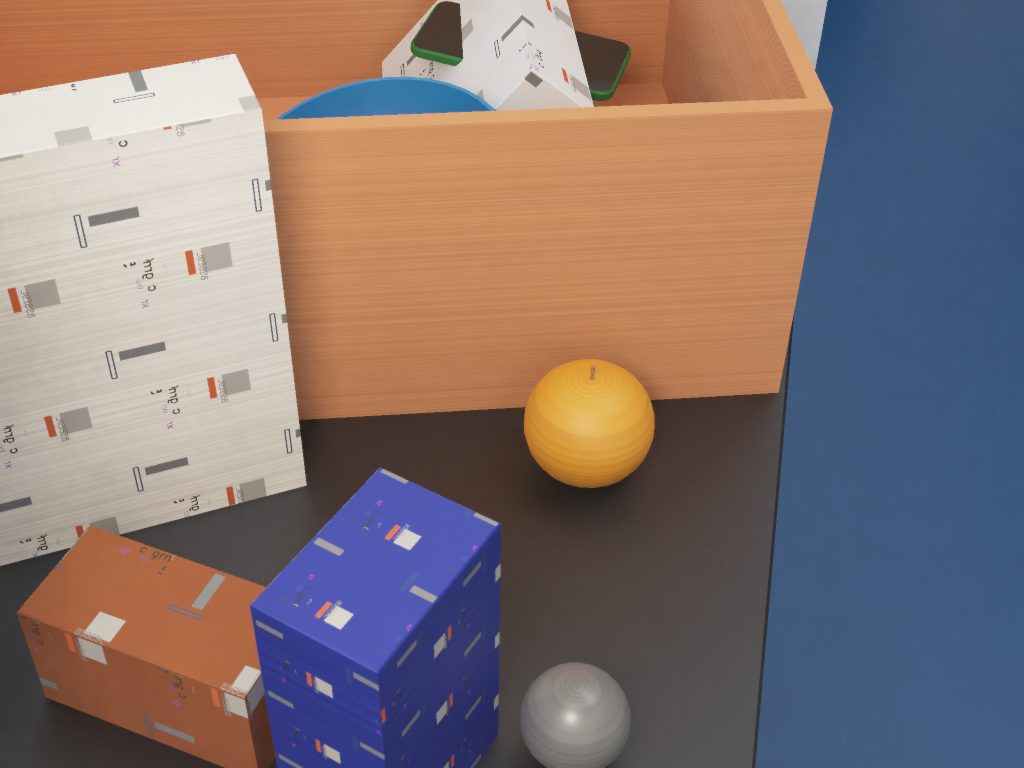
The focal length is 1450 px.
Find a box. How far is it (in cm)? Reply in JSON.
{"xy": [153, 648], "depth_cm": 71.8}
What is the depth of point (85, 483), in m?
0.833
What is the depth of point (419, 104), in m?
1.008
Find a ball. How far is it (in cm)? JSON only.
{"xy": [575, 717], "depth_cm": 71.8}
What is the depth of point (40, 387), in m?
0.777
